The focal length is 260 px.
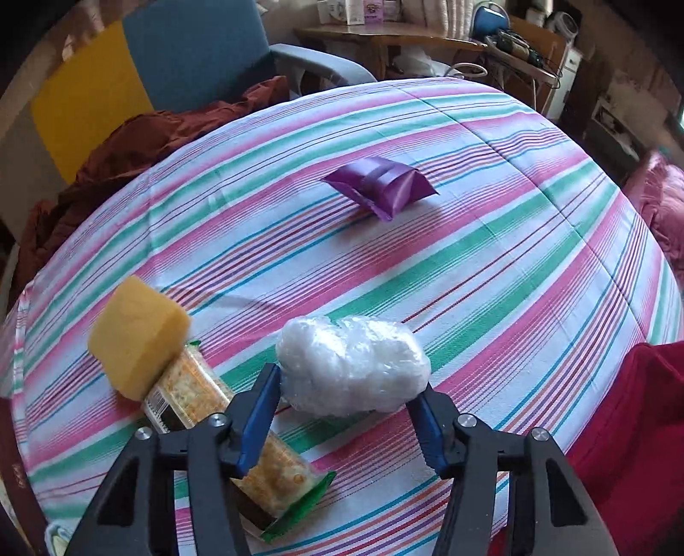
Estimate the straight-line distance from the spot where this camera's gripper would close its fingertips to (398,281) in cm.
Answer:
6.0

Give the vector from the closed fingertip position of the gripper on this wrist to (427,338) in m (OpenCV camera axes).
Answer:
(0.045, -0.017, 0.004)

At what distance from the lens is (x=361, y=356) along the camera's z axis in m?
0.092

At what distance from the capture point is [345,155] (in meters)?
0.200

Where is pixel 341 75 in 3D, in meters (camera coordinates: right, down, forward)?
(0.002, -0.392, 0.335)

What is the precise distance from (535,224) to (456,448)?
0.606ft

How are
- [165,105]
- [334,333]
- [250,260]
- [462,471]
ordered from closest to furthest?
[462,471] < [334,333] < [250,260] < [165,105]

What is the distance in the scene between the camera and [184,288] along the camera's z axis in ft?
0.517

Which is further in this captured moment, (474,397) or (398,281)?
(398,281)

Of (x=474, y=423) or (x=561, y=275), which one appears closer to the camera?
(x=474, y=423)

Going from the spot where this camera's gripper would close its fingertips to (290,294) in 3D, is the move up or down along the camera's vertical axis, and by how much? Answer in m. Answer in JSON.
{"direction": "up", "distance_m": 0.040}

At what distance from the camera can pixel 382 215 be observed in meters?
0.138

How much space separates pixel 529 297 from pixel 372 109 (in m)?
0.246

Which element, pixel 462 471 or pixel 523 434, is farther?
pixel 523 434

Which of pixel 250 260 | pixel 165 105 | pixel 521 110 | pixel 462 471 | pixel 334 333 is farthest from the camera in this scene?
pixel 165 105

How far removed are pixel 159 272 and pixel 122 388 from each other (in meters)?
0.096

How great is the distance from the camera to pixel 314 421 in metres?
0.120

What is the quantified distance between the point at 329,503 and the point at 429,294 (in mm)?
124

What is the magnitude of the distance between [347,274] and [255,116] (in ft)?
0.825

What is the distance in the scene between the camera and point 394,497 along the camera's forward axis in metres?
0.100

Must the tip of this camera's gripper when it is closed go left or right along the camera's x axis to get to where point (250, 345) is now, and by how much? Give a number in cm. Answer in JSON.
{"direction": "left", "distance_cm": 5.1}

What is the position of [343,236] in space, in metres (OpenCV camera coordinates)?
(0.002, -0.040, 0.164)

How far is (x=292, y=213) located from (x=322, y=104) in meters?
0.184

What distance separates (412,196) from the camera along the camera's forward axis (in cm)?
16.0

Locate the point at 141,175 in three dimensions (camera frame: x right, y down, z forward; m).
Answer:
(-0.247, -0.155, 0.229)

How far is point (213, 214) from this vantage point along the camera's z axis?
0.599ft

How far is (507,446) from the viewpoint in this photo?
0.064 m
